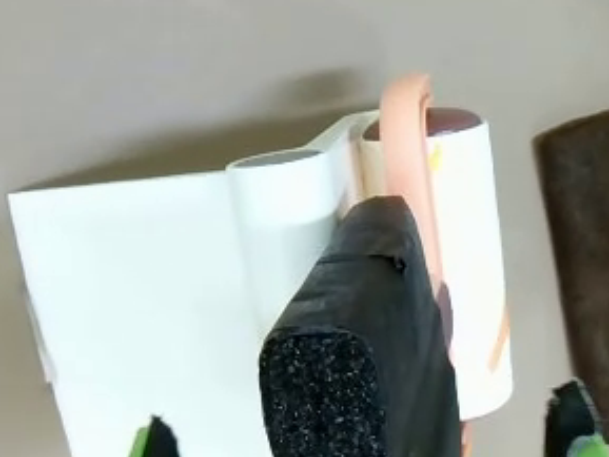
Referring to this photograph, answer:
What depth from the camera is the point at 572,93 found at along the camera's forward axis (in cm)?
33.5

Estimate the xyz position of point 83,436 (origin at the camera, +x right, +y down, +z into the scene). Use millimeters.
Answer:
(-75, 72, 248)

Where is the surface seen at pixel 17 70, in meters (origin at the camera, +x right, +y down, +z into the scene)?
(-0.092, -0.050, 0.230)

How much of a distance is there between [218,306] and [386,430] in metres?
0.096

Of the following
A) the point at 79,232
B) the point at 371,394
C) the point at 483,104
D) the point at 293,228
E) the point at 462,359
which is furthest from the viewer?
the point at 483,104

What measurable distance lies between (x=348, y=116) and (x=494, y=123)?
7.3cm

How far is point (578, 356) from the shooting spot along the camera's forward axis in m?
0.355

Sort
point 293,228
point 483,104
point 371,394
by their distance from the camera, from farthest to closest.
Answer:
point 483,104 → point 293,228 → point 371,394

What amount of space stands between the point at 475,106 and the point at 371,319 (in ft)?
0.673

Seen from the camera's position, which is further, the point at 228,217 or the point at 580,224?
the point at 580,224

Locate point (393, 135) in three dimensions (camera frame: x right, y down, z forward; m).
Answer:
(0.026, -0.027, 0.219)

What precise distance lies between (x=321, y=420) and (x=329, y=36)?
18.8cm

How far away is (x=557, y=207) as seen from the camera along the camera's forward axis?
333 mm

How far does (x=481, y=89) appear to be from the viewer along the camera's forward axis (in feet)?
1.023

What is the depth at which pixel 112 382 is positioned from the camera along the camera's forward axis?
0.233 m

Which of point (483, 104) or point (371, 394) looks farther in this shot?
point (483, 104)

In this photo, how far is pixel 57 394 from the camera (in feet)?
0.807

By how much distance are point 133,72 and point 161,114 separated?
0.056 feet

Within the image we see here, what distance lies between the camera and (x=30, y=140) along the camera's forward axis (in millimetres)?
235

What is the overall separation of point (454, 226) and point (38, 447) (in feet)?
0.526

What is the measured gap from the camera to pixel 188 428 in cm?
22.5

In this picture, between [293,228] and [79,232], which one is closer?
[293,228]

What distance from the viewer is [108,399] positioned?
0.236m
